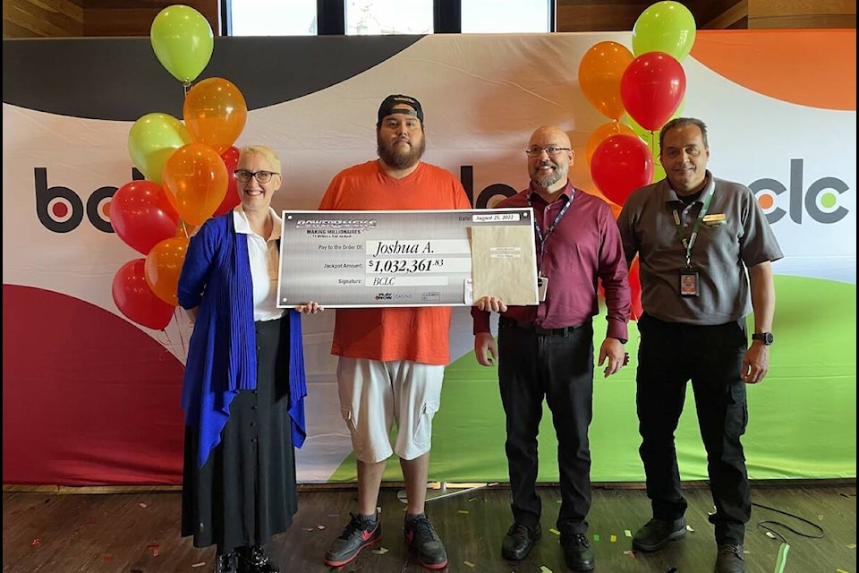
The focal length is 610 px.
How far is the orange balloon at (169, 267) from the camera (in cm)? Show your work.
Edges: (182, 236), (169, 305)
Actual span ≈ 26.0 cm
Span in pixels = √((182 − 169)² + (305 − 236)²) = 70 px
Depth = focal length × actual span / span in pixels = 610 × 26.0 / 70 = 226.6 cm
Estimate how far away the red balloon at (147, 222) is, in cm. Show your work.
Edges: (124, 184), (161, 241)
Actual span ≈ 27.2 cm
Span in pixels = √((161 − 124)² + (241 − 184)²) = 68 px
Depth = focal length × actual span / span in pixels = 610 × 27.2 / 68 = 244.0 cm
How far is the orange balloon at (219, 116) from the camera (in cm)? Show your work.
Edges: (219, 77), (219, 154)
Actual span ≈ 30.3 cm
Span in pixels = 154 − 77 = 77 px
Depth = focal length × actual span / span in pixels = 610 × 30.3 / 77 = 240.0 cm
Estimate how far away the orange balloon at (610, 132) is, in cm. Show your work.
Edges: (587, 160), (636, 133)
Actual span ≈ 24.0 cm
Span in pixels = √((636 − 587)² + (160 − 133)²) = 56 px
Depth = focal length × actual span / span in pixels = 610 × 24.0 / 56 = 261.4 cm
